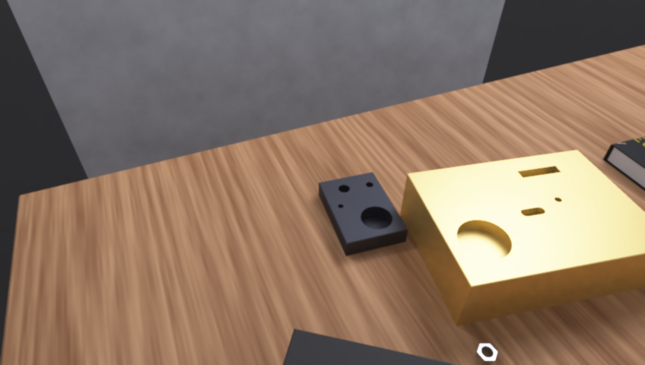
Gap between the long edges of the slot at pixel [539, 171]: 0.7 centimeters
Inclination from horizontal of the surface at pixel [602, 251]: 0°
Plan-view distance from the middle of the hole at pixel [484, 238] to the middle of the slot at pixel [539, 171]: 8.4 centimeters
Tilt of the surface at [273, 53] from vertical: 0°
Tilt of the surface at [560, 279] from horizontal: 90°
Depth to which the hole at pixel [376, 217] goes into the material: 1.1 centimeters
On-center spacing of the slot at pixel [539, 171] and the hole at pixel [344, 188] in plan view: 13.6 centimeters
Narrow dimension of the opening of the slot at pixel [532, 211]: 0.6 centimeters
